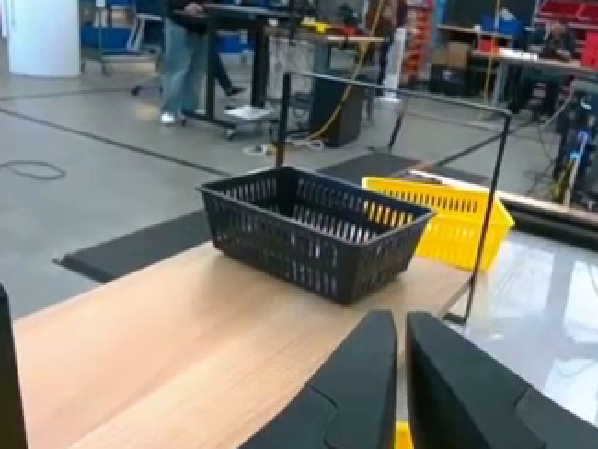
**Depth to the surface at column 383, row 350, please. I need it in inches. Roughly is fine.**
3 inches

**For the surface at column 449, row 34 and the surface at column 359, row 413, how much farther from the camera is the first in inches? Roughly is fine.**
151 inches

**As seen in the photo, which lies farther from the camera: the surface at column 356, row 363 or the surface at column 556, row 442?**
the surface at column 356, row 363

**what depth is the surface at column 315, row 448 at
I need it in inches. Roughly is fine.**
2 inches

**Give the 3D distance separating the surface at column 315, row 448 and the surface at column 356, row 363. I need it in inches. Roughly is fine.**
1 inch

